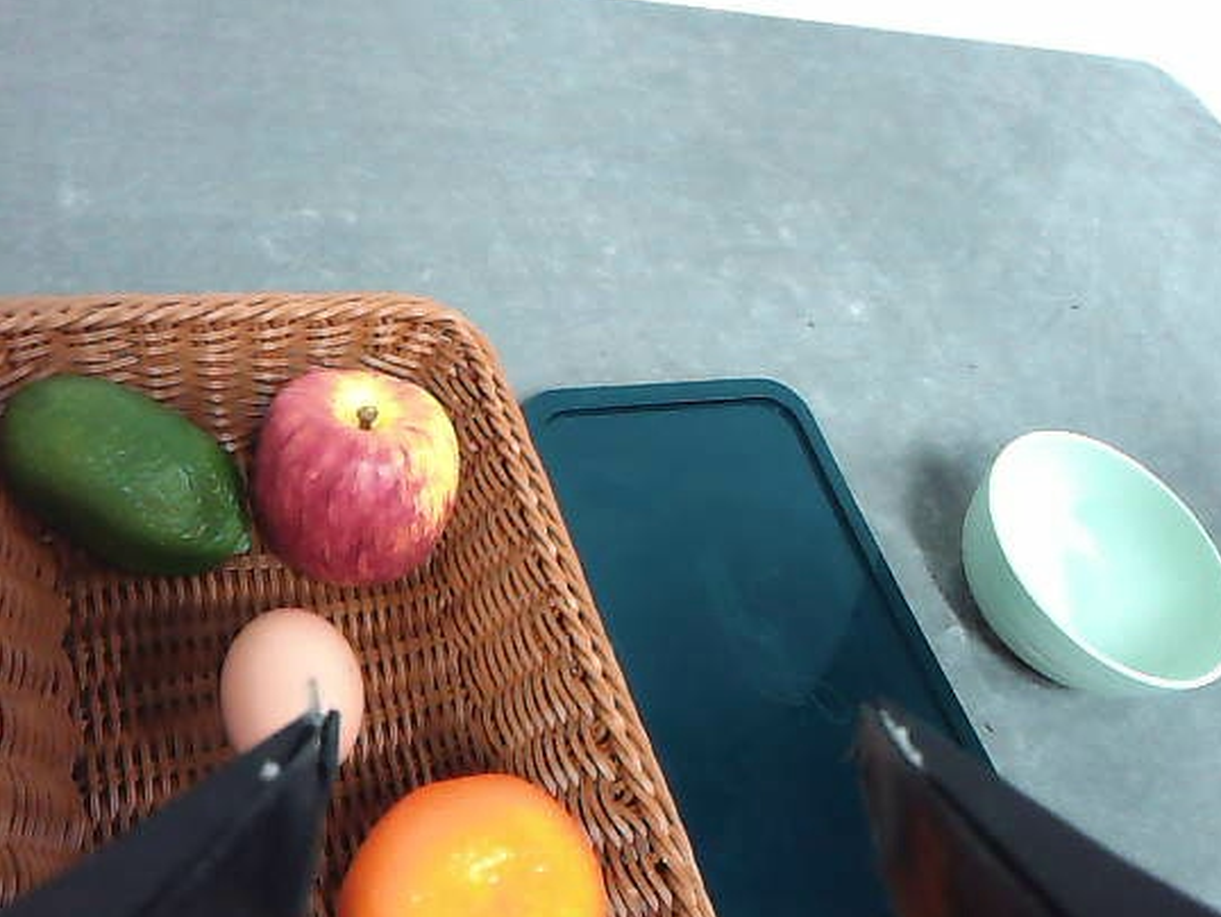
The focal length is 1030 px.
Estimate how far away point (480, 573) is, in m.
0.387
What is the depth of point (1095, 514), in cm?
57.2
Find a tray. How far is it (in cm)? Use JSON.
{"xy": [752, 604], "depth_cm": 46.1}
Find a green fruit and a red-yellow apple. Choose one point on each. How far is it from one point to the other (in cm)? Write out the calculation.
Green fruit: at (112, 466), depth ≈ 32.7 cm
Red-yellow apple: at (355, 491), depth ≈ 33.8 cm
Gap in the image plane ≈ 7.4 cm
Depth gap = 33.8 - 32.7 = 1.1 cm
Total distance = sqrt(gap in the image plane^2 + depth gap^2) = sqrt(7.4^2 + 1.1^2) = 7.5 cm
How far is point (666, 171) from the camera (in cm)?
62.8
